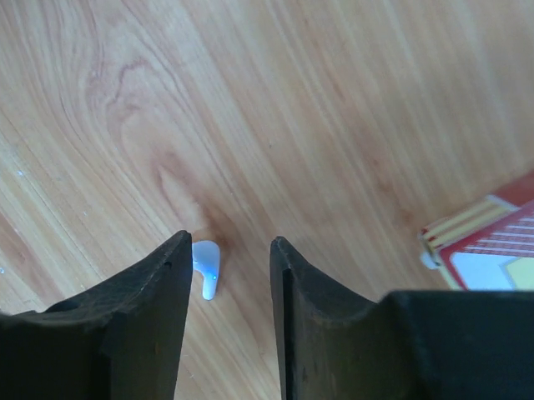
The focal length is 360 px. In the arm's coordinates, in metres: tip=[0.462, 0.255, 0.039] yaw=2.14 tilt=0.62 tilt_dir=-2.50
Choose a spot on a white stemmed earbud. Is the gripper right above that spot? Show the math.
White stemmed earbud: pixel (204, 249)
Where the gripper would land: (233, 228)
Gap right in the picture: about -0.013 m
Gap up in the picture: about -0.009 m
Picture right, in the arm's axes = (cos(yaw), sin(yaw)) = (cos(2.14), sin(2.14)) = (-0.539, 0.842)
Picture up, in the arm's axes = (-sin(yaw), cos(yaw)) = (-0.842, -0.539)
Move = gap right * picture right + gap up * picture up = -0.013 * (-0.539, 0.842) + (-0.009) * (-0.842, -0.539) = (0.015, -0.006) m
Target = tip + move = (0.462, 0.255) + (0.015, -0.006) = (0.477, 0.249) m
Distance to move = sqrt(0.015^2 + (-0.006)^2) = 0.016 m
Lined up (within 0.02 m)? 0.016 < 0.02, so yes
